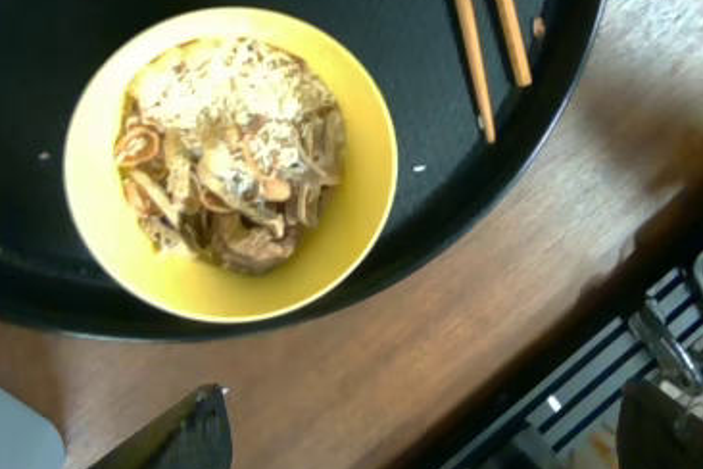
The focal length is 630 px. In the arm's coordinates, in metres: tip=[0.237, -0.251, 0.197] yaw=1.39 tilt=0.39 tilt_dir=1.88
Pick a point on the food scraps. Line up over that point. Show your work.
Food scraps: pixel (229, 137)
Where the gripper would land: (277, 161)
Offset right in the picture ≈ -0.018 m
Offset up in the picture ≈ 0.011 m
Picture right, in the arm's axes = (cos(yaw), sin(yaw)) = (cos(1.39), sin(1.39)) = (0.180, 0.984)
Picture up, in the arm's axes = (-sin(yaw), cos(yaw)) = (-0.984, 0.180)
Move = offset right × picture right + offset up × picture up = -0.018 × (0.180, 0.984) + 0.011 × (-0.984, 0.180) = (-0.014, -0.016) m
Goal = tip + move = (0.237, -0.251) + (-0.014, -0.016) = (0.223, -0.267) m
Length of the move = √((-0.014)² + (-0.016)²) = 0.021 m
Lined up to begin with (within 0.02 m)? 0.021 ≥ 0.02, so no
